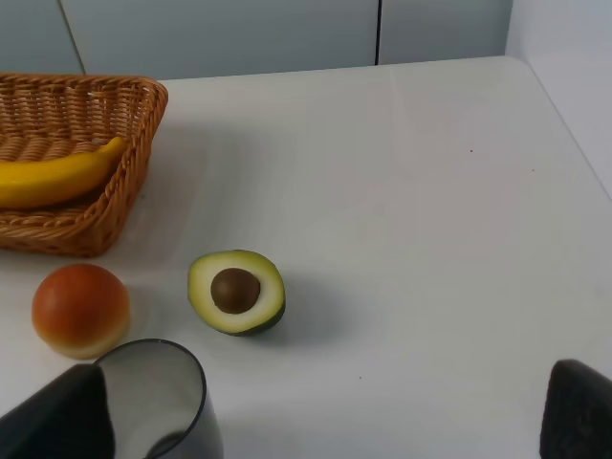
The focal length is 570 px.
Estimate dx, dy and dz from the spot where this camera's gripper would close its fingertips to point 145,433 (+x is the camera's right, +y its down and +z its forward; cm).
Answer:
(-10.3, 9.4, 24.2)

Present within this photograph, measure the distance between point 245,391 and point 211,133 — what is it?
294 millimetres

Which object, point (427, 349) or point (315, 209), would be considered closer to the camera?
point (427, 349)

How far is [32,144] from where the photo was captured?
0.580 metres

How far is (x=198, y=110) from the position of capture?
0.624 metres

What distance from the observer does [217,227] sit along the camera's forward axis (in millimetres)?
506

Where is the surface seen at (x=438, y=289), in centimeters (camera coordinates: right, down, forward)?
(10.6, 4.4, 45.3)

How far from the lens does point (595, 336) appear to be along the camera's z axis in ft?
1.383

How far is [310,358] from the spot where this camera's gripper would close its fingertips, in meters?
0.302

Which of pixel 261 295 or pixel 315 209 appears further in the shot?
pixel 315 209

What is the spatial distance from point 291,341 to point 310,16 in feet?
1.659

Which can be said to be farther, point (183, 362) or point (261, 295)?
point (261, 295)

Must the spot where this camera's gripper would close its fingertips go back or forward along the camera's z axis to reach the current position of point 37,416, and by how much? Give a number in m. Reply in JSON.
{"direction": "back", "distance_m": 0.026}

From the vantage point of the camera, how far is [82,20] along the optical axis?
783mm

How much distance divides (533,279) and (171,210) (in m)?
0.312

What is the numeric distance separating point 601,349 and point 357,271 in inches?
7.24

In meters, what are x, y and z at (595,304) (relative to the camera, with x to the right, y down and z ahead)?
(0.220, 0.054, 0.440)

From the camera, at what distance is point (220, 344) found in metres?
0.426

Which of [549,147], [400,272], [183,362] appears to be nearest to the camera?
[183,362]

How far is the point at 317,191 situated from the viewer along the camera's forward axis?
0.533 meters

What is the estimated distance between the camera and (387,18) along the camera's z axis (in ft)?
2.530

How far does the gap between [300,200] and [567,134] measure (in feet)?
0.910

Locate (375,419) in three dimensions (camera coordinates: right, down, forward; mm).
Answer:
(47, 123, 384)

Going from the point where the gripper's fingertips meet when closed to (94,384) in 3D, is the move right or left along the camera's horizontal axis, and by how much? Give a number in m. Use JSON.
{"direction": "left", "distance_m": 0.044}

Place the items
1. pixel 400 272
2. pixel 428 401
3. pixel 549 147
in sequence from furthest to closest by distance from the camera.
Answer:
pixel 549 147
pixel 400 272
pixel 428 401

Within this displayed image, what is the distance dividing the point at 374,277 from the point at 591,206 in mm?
209

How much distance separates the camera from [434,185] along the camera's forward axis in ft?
1.748
